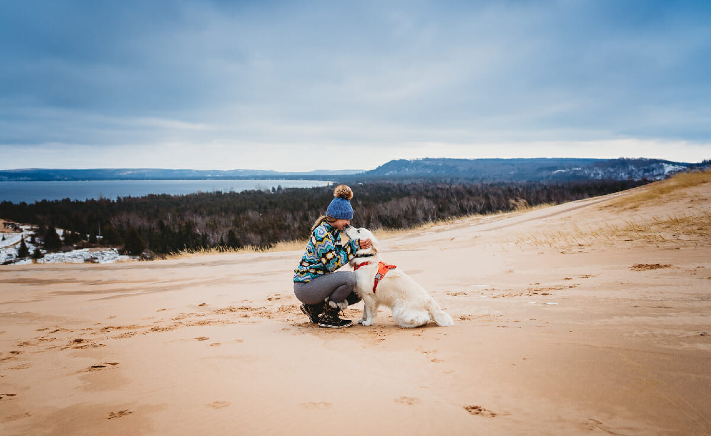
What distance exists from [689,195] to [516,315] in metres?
12.1

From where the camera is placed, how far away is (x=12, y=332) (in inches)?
201

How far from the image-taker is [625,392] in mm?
2234

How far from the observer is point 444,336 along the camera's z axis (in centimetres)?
378

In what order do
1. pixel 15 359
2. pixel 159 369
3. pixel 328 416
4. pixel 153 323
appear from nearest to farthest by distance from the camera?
pixel 328 416, pixel 159 369, pixel 15 359, pixel 153 323

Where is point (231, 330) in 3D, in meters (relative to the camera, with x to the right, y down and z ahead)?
(-1.57, 1.42, 4.56)

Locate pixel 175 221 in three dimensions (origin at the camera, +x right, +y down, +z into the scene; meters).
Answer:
(-30.31, 0.65, 60.78)

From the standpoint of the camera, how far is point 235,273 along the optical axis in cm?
1116

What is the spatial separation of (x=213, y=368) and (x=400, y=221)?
49.1 metres

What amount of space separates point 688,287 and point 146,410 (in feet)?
20.9

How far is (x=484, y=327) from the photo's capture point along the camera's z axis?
4.05 meters

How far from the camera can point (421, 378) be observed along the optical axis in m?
2.75

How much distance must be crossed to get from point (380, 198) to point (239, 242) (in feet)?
129

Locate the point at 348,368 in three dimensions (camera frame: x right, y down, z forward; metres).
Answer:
(-0.06, 1.25, 3.00)

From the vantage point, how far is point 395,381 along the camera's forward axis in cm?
269

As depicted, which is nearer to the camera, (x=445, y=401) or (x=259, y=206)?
(x=445, y=401)

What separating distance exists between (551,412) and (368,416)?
1.07 m

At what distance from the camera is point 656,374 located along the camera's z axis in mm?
2416

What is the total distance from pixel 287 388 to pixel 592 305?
4045 mm

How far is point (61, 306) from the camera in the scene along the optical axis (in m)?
7.17

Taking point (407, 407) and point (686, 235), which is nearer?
point (407, 407)

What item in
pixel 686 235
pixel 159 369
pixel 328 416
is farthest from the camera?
pixel 686 235

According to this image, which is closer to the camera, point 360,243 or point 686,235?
point 360,243
